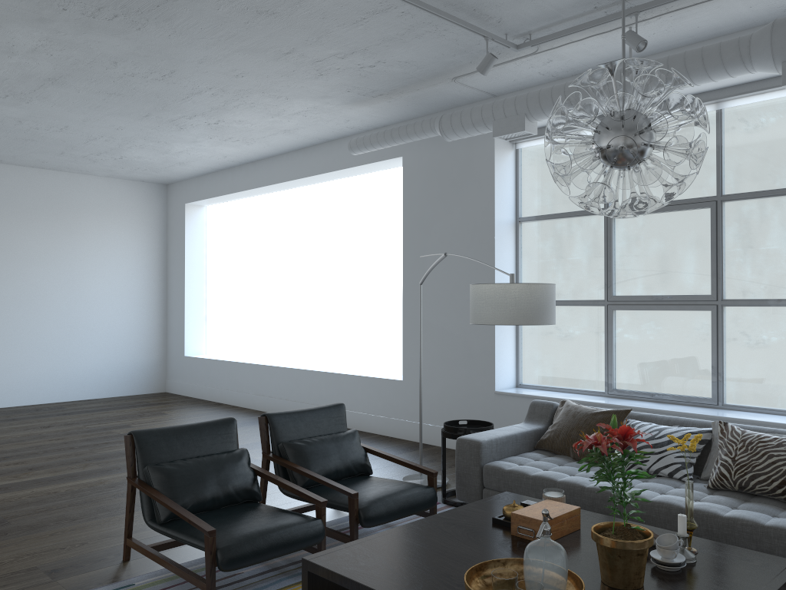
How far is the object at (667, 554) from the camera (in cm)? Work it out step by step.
Opposite edges: (667, 533), (667, 571)
True size ≈ 14.1 cm
Size in pixels = 571 − 533 = 38 px
Focal length ≈ 680 px
Distance = focal length × true size / size in pixels = 680 × 14.1 / 38 = 252.3 cm
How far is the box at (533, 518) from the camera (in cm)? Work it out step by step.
Opposite edges: (510, 522), (580, 518)
True size ≈ 29.4 cm
Size in pixels = √((580 − 510)² + (522 − 518)²) = 70 px
Distance = focal length × true size / size in pixels = 680 × 29.4 / 70 = 285.6 cm
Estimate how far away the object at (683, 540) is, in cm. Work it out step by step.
Opposite edges: (679, 513), (690, 563)
True size ≈ 19.4 cm
Size in pixels = √((690 − 679)² + (563 − 513)²) = 51 px
Distance = focal length × true size / size in pixels = 680 × 19.4 / 51 = 258.7 cm
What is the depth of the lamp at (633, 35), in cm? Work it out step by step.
Opposite edges: (635, 15), (646, 46)
True size ≈ 20.1 cm
Size in pixels = √((646 − 635)² + (46 − 15)²) = 33 px
Distance = focal length × true size / size in pixels = 680 × 20.1 / 33 = 414.2 cm
